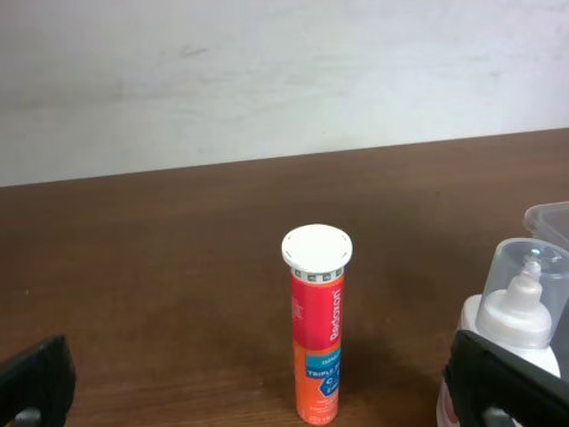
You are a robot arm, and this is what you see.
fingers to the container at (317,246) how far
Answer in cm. The Euclidean distance from the gripper fingertips to the container at (317,246) is 9.8 cm.
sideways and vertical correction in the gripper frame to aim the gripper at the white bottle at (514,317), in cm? The in-plane displacement from the gripper axis to the white bottle at (514,317) amounts to 12.1 cm to the right and 5.4 cm down.
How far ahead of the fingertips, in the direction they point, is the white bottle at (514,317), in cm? Measured along the approach axis, the fingertips are short of the white bottle at (514,317) by 7.5 cm.
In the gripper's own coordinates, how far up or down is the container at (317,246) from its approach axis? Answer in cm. In the end effector's frame, the vertical correction needed to align with the container at (317,246) is 2.4 cm down.
